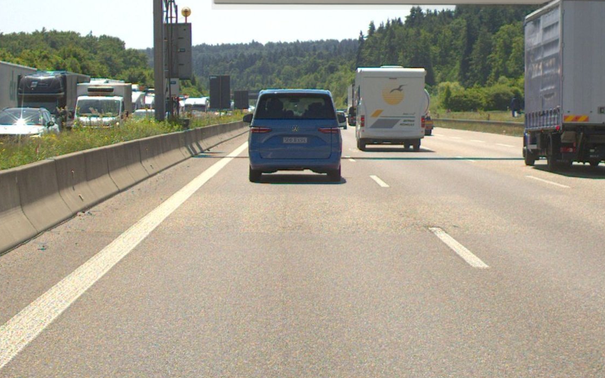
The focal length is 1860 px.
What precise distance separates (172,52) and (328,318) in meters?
47.3

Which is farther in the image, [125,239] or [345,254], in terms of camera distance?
[125,239]

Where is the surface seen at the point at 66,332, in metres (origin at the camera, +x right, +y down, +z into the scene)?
(-1.54, 0.93, 12.15)

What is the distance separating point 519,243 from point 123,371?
398 inches

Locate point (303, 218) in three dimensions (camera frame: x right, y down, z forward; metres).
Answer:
(0.01, 0.38, 23.78)

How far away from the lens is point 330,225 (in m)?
22.6

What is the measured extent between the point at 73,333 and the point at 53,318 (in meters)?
0.81

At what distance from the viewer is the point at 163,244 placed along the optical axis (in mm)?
19535

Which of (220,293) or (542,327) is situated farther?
(220,293)

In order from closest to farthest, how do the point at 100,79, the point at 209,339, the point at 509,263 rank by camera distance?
the point at 209,339 < the point at 509,263 < the point at 100,79

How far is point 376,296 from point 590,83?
26.9 meters

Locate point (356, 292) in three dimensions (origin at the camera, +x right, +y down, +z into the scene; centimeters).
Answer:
(42, 81, 1469)

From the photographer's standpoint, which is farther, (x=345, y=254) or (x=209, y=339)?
(x=345, y=254)

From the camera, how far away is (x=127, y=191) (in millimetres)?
30424

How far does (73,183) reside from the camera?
2475 cm

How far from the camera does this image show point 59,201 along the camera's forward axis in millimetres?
23098

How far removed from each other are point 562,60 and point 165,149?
9907 mm

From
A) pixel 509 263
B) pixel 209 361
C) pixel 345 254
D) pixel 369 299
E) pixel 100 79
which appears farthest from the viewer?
pixel 100 79

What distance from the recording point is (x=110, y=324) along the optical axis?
12.6 m

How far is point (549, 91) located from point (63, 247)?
28441 millimetres

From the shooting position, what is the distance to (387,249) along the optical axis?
18.9 m

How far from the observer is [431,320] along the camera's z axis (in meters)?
12.8

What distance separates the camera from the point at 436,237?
67.8 feet
